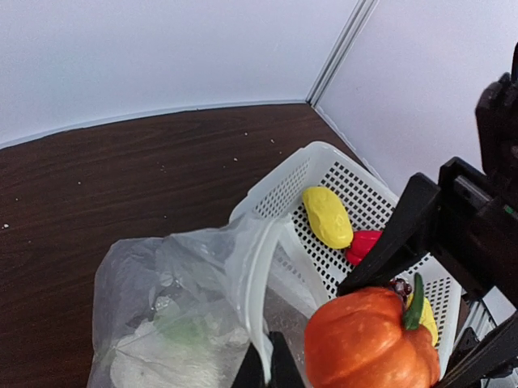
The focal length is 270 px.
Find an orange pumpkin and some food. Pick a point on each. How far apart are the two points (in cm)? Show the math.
Orange pumpkin: at (358, 343), depth ≈ 9.4 cm
Food: at (329, 222), depth ≈ 40.8 cm
Difference across the image ≈ 6.6 cm
Depth difference = 40.8 - 9.4 = 31.4 cm
Distance = √(difference across the image² + depth difference²) = √(6.6² + 31.4²) = 32.1 cm
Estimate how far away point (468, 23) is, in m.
0.386
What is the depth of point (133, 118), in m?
0.479
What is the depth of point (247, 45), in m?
0.516
